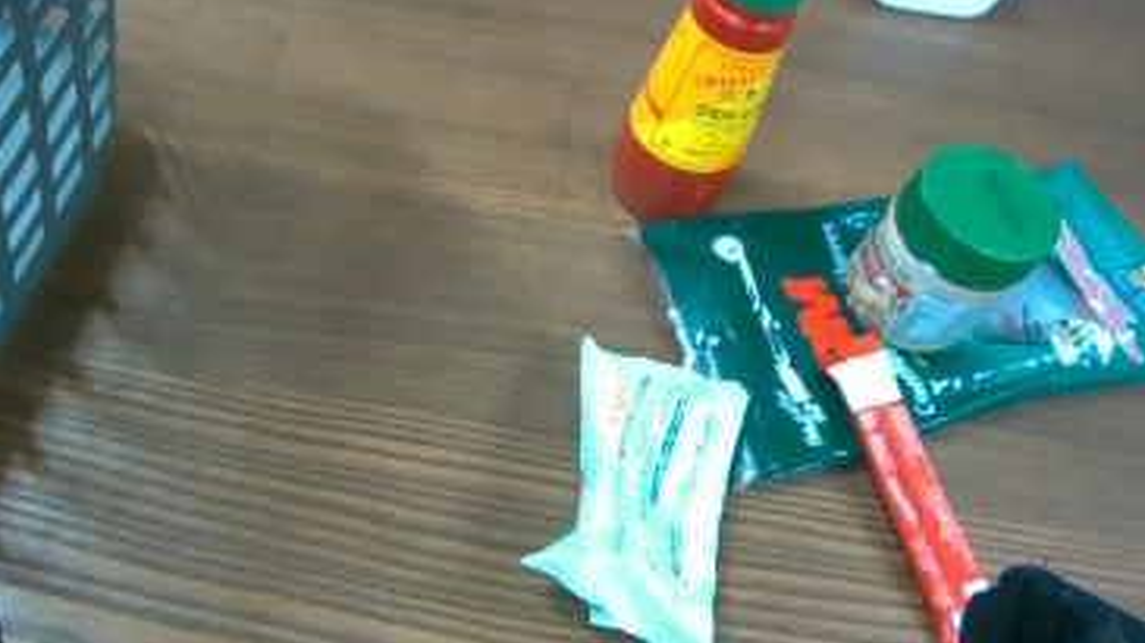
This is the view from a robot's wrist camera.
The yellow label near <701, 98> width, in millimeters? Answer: 52 millimeters, roughly.
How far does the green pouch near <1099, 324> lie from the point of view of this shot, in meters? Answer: 0.520 meters, roughly.
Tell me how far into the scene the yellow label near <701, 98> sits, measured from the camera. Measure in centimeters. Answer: About 46.3 centimeters from the camera.
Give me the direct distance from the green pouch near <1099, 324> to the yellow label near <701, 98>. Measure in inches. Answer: I'd say 9.8 inches.
